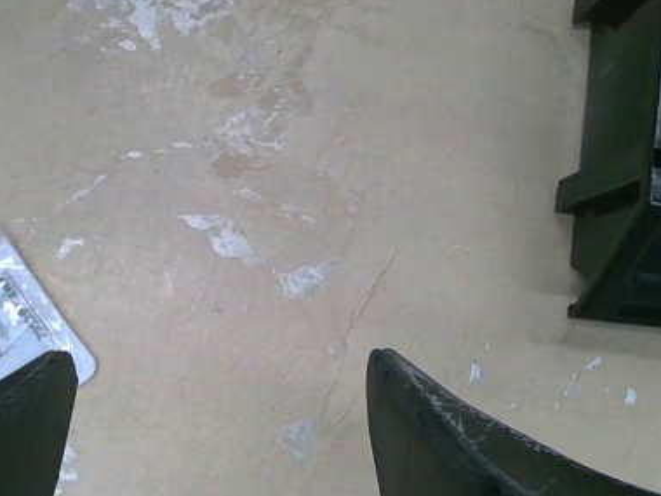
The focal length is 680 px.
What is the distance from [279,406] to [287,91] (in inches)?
5.70

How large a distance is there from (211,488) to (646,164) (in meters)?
0.216

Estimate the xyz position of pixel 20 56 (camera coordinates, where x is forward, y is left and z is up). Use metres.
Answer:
(0.305, 0.147, 0.091)

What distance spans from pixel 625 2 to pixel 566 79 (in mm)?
43

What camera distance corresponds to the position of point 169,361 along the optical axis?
0.298 metres

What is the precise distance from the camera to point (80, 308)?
296mm

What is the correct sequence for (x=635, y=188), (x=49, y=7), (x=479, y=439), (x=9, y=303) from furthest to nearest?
(x=49, y=7) > (x=9, y=303) > (x=635, y=188) > (x=479, y=439)

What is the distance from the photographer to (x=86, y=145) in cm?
30.4

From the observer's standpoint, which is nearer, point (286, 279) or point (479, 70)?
point (286, 279)

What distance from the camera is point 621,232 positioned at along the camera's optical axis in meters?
0.259

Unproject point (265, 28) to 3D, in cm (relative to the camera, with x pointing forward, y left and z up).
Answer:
(31.9, 3.1, 10.4)

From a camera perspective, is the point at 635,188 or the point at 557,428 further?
the point at 557,428

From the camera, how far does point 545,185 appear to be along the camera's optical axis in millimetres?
325

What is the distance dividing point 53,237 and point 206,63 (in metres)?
0.108

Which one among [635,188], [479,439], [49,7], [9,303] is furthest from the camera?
[49,7]

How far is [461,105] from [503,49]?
0.113 feet

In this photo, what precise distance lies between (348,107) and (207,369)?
0.450 feet

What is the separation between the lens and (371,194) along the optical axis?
12.44 inches

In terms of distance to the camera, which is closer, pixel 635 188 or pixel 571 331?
pixel 635 188

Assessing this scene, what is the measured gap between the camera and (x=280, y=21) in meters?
0.320

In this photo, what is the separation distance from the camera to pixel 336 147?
1.039 ft

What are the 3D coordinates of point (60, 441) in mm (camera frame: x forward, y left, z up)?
(129, 54, -39)

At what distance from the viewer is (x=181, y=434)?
0.969 ft
